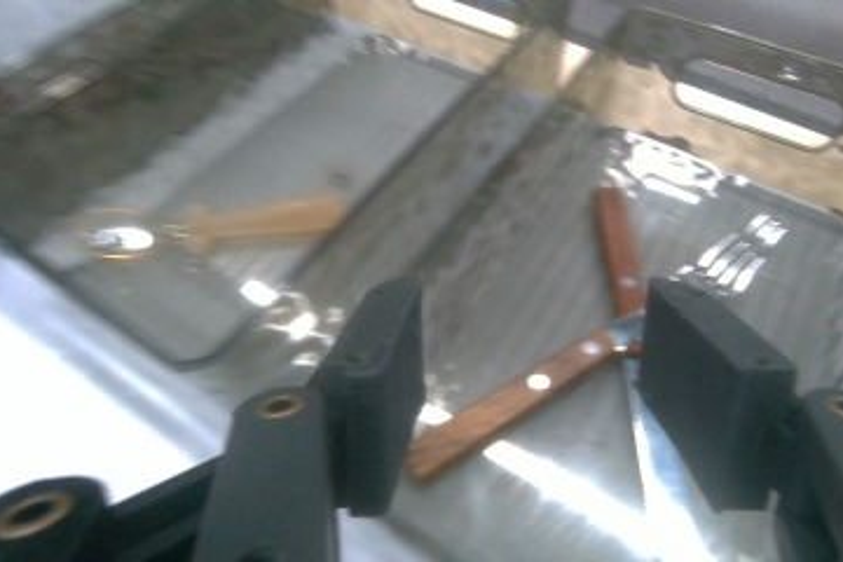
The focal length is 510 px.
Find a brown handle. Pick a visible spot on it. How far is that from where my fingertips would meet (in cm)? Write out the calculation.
Where the fingertips would meet: pixel (526, 310), depth ≈ 11.2 cm
Brown handle: pixel (450, 439), depth ≈ 20.0 cm
Forward = object depth − fingertip depth = 20.0 − 11.2 = 8.8 cm
Right of the fingertips ≈ -2.3 cm
Down from the fingertips ≈ 5.6 cm
Total distance = √(forward² + right² + down²) = √(8.8² + (-2.3)² + 5.6²) = 10.7 cm
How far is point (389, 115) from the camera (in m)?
0.320
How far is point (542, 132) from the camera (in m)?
0.232
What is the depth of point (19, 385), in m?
0.223
